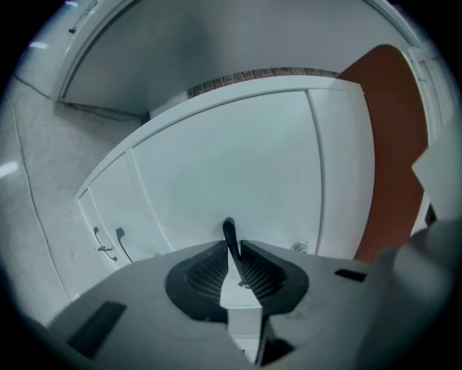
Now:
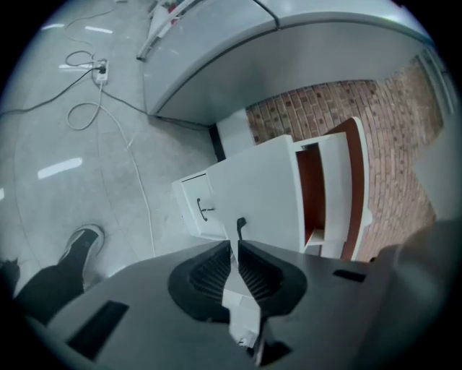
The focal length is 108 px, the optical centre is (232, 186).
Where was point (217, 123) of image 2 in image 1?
[151, 112]
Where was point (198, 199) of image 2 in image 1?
[97, 229]
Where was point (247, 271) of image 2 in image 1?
on the gripper
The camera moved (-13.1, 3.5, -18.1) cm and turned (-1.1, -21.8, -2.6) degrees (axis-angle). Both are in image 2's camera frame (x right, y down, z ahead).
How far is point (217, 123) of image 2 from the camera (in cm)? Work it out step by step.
In image 1: (151, 112)
Lens distortion: too large to triangulate
Depth by eye ≈ 82.0 cm
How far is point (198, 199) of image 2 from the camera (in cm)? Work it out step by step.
In image 1: (97, 229)
Lens distortion: too large to triangulate
Depth by eye ≈ 46.5 cm
